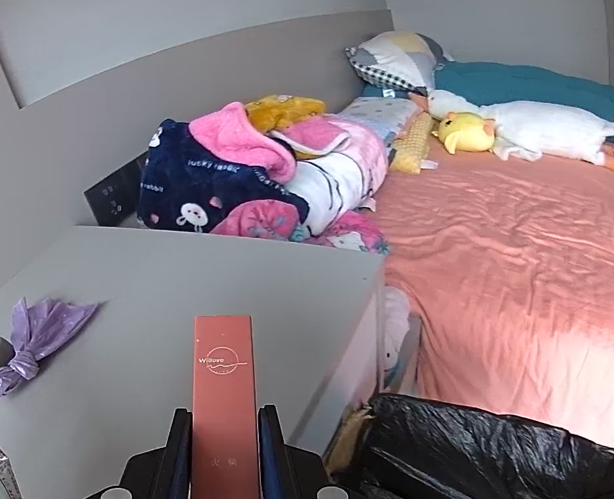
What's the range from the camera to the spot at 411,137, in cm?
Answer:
The spot at 411,137 sits about 129.9 cm away.
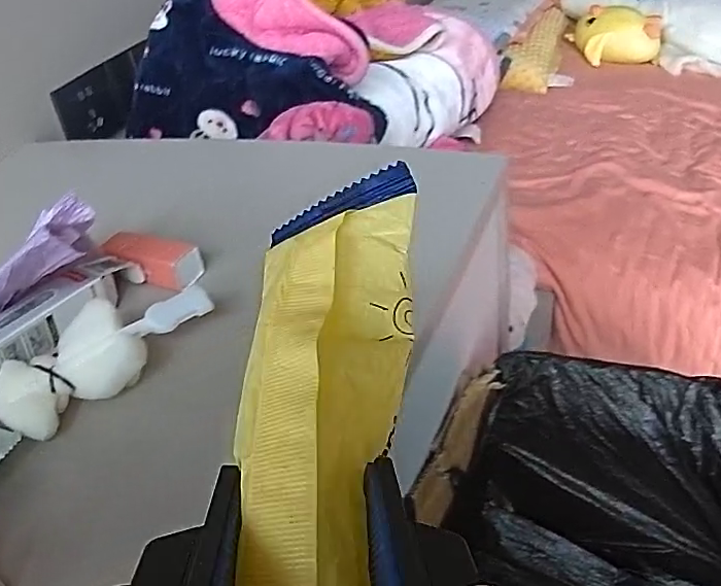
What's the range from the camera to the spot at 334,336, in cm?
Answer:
The spot at 334,336 sits about 13.0 cm away.
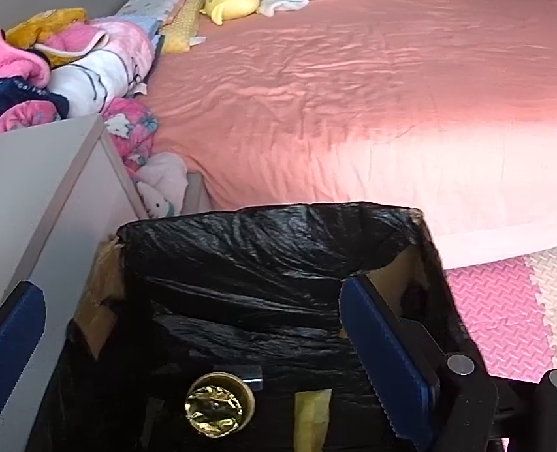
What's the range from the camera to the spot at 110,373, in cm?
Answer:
The spot at 110,373 sits about 36.3 cm away.
